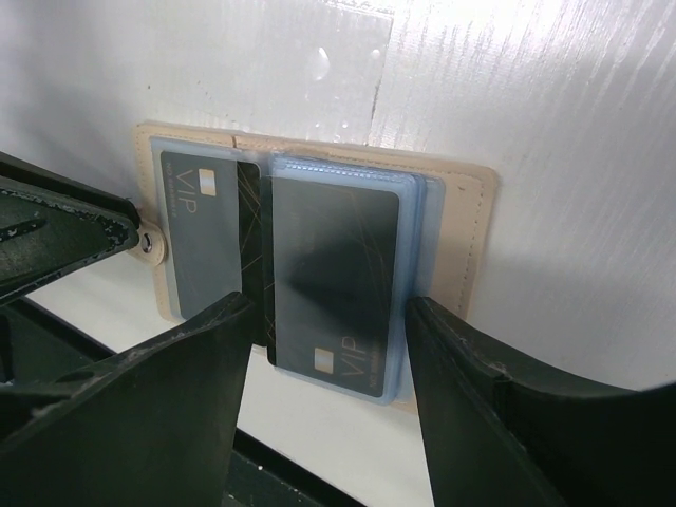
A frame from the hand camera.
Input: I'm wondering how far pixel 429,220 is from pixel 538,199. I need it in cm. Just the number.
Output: 3.5
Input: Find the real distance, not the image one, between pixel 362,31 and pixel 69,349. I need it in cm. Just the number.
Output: 29.1
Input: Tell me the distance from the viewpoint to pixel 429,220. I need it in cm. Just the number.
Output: 14.5
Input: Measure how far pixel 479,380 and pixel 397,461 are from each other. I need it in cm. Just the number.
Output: 13.7
